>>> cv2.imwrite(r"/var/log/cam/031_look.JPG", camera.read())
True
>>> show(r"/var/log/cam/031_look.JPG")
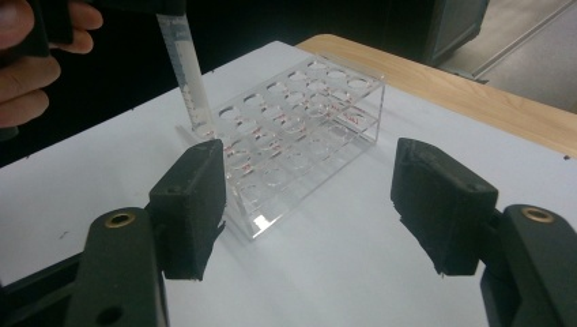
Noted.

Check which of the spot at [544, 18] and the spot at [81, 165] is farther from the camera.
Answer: the spot at [544, 18]
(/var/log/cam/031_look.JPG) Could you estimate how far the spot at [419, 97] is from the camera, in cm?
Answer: 36.9 cm
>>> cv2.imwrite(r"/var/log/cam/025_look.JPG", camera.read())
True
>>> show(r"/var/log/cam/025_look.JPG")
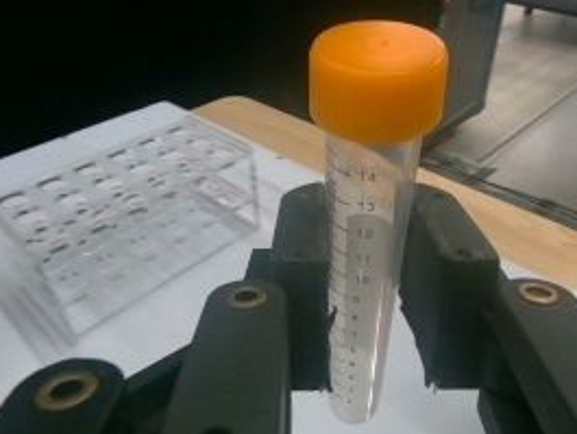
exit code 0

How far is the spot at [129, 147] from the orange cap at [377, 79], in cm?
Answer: 31.9 cm
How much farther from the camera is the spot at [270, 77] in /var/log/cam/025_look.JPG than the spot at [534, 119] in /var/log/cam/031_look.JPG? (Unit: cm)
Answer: 124.6 cm
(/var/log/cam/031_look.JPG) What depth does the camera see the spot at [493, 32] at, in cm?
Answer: 185.2 cm
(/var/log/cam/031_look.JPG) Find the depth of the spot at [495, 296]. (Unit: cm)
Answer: 6.4 cm
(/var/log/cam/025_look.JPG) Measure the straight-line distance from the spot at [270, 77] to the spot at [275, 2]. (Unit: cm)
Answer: 23.2 cm
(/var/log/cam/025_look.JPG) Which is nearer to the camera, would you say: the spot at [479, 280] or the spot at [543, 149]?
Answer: the spot at [479, 280]
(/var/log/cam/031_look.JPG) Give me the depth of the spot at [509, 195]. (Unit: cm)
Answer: 23.3 cm
